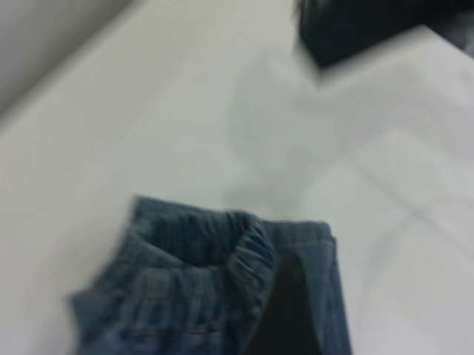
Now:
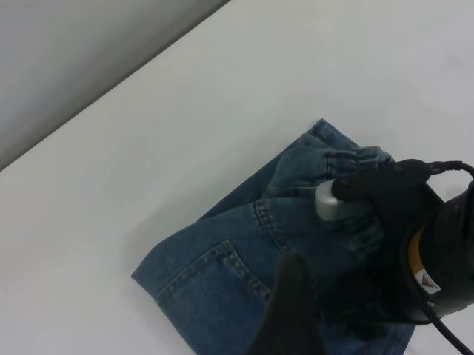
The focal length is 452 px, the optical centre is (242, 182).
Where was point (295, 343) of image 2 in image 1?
on the gripper
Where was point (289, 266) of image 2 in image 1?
on the gripper
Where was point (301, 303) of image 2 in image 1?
on the gripper
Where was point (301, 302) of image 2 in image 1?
on the gripper
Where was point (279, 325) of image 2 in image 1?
on the gripper
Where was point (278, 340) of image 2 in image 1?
on the gripper
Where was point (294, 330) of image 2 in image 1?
on the gripper
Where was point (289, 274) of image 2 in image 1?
on the gripper
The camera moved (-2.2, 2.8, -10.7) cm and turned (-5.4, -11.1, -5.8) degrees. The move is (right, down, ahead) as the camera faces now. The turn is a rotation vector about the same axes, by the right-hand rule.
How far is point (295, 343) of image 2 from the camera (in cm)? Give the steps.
Match in image 1: it moves with the camera, so can't triangulate
Depth ≈ 8.4 cm
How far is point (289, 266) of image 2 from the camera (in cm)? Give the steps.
Match in image 1: it moves with the camera, so can't triangulate
Depth ≈ 11.8 cm
